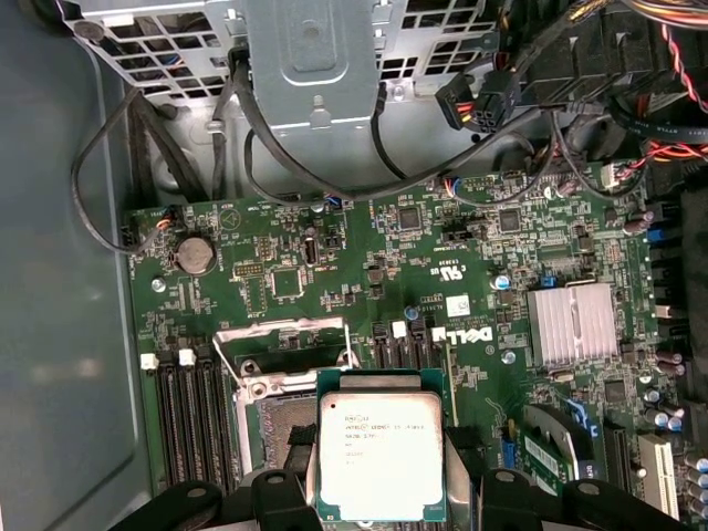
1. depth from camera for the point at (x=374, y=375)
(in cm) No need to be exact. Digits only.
16
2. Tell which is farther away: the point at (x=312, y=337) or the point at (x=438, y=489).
point at (x=312, y=337)
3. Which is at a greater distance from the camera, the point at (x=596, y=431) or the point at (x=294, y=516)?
point at (x=596, y=431)
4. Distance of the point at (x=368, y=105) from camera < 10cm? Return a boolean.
false
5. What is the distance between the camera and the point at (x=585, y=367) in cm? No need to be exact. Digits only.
25
